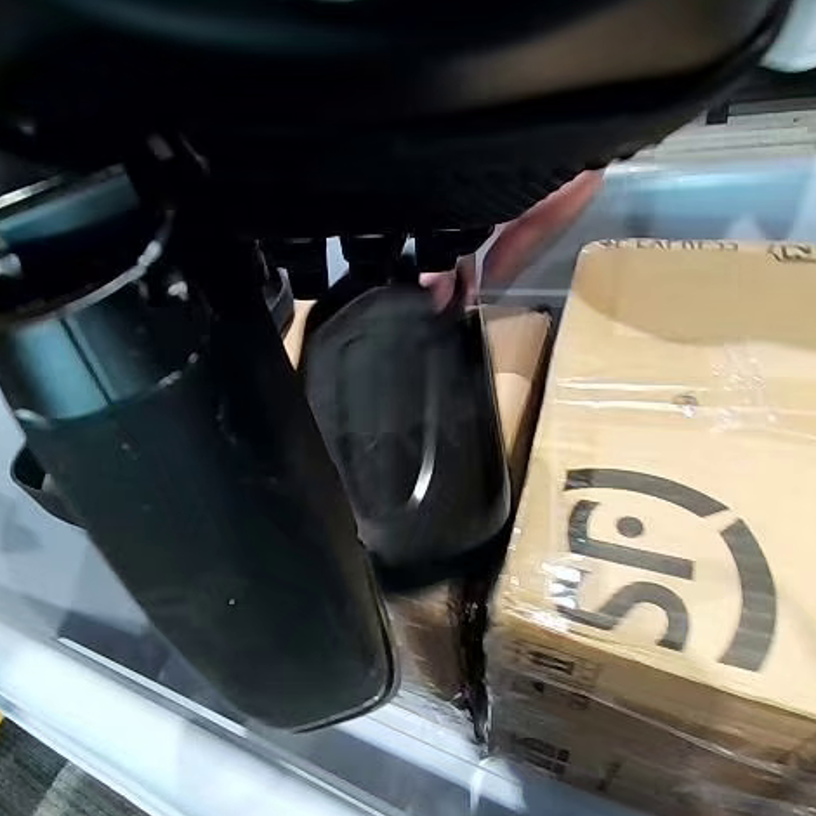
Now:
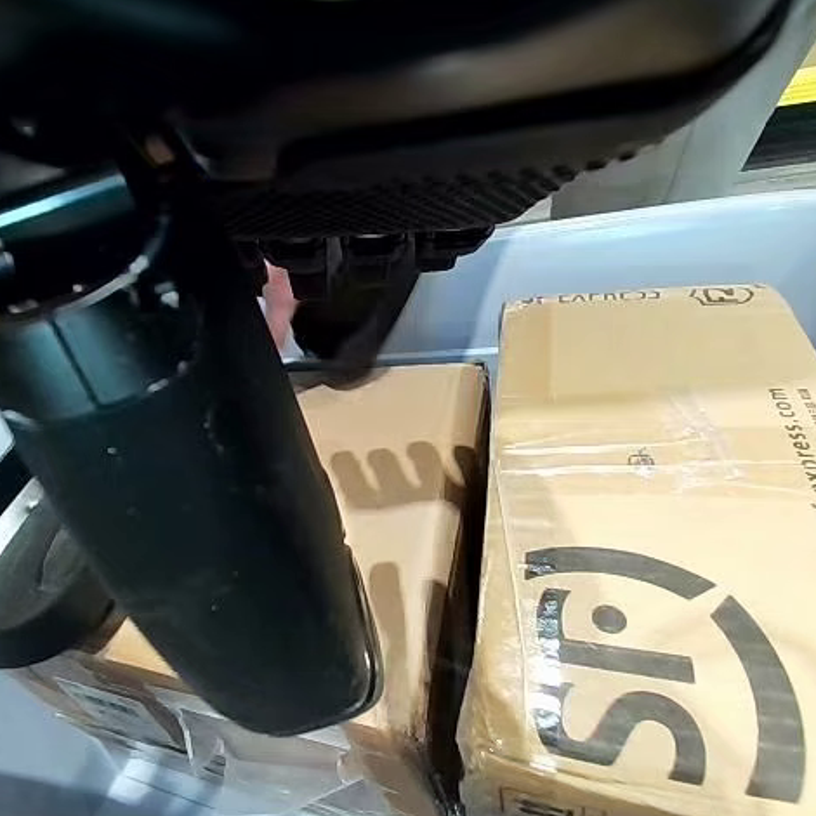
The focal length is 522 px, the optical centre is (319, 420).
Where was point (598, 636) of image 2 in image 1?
[617, 538]
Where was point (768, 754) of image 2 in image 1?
[742, 636]
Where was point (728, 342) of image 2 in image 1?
[793, 299]
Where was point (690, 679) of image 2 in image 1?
[689, 577]
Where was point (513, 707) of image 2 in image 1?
[536, 583]
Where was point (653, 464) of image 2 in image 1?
[697, 405]
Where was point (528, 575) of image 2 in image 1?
[566, 488]
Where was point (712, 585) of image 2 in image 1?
[725, 509]
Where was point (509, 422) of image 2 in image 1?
[569, 358]
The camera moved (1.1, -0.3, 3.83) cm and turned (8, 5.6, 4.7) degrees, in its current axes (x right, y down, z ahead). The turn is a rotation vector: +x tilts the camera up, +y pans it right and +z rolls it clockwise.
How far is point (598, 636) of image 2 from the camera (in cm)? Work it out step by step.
In image 1: (617, 538)
Lens distortion: small
Without the rotation = (617, 538) rotated by (-8, -5.6, -4.7) degrees = (574, 586)
Parallax in y = 586 - 636 = -50 px
Pixels from centre = 586 - 420 = 166 px
Depth = (focal length × move down - pixels from centre × move ahead) / parallax = (522 × (-0.3) - 166 × 3.83) / (-50) = (-156.6 - 635.78) / (-50) = -792.38 / (-50) = 15.8 cm
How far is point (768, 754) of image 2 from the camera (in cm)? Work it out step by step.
In image 1: (742, 636)
Lens distortion: small
Without the rotation = (742, 636) rotated by (-8, -5.6, -4.7) degrees = (705, 673)
Parallax in y = 673 - 754 = -81 px
Pixels from centre = 673 - 420 = 253 px
Depth = (focal length × move down - pixels from centre × move ahead) / parallax = (522 × (-0.3) - 253 × 3.83) / (-81) = (-156.6 - 968.99) / (-81) = -1125.59 / (-81) = 13.9 cm
